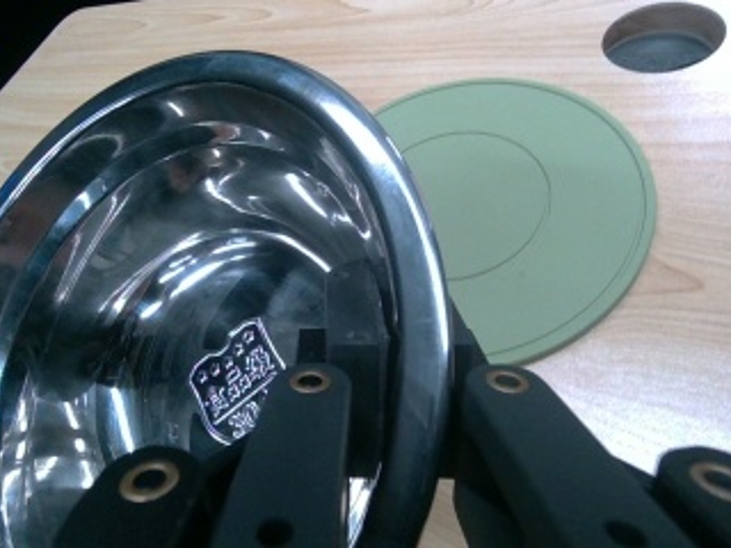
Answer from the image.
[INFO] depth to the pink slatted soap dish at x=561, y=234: No pink slatted soap dish in this image
[INFO] direct distance the surface at x=135, y=39–the round green mat at x=537, y=206: 39.1 cm
[INFO] steel bowl pixel: x=161, y=297
